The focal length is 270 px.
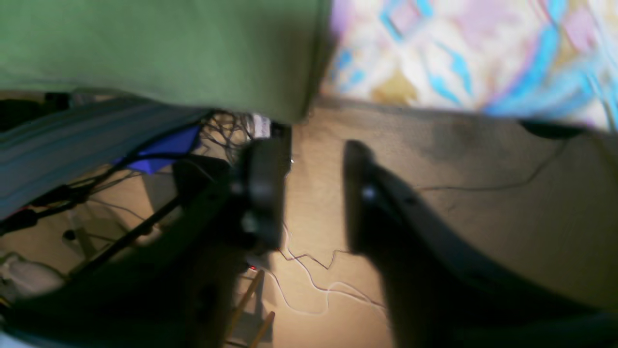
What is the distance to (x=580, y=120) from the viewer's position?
0.278 ft

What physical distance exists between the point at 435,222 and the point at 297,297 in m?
1.406

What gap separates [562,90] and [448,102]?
32 millimetres

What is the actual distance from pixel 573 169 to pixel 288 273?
44.10 inches

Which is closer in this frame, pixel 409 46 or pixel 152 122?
pixel 409 46

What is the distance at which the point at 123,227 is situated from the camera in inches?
60.32

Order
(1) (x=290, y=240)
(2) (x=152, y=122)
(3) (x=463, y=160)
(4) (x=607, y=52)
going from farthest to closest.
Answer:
1. (1) (x=290, y=240)
2. (3) (x=463, y=160)
3. (2) (x=152, y=122)
4. (4) (x=607, y=52)

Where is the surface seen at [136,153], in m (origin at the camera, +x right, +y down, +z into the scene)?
(-0.248, -0.030, 0.379)

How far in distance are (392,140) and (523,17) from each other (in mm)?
800

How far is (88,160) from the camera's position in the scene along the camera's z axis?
31.5 centimetres

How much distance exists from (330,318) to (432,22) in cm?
147.7

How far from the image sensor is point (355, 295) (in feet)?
3.977

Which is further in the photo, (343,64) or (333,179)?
(333,179)

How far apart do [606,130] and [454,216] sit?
925 millimetres

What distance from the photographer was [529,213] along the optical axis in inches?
32.77

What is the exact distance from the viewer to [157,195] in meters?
1.331

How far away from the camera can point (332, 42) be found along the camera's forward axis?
0.093 m

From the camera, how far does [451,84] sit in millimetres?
89

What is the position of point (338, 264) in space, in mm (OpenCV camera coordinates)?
(128, 391, 1154)

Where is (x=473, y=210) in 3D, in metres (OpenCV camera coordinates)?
(0.544, 0.117, 0.874)

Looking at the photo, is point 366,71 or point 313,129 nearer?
point 366,71

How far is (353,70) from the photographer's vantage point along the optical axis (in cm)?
9.5

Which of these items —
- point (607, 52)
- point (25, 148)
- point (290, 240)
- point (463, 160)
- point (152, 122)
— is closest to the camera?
point (607, 52)
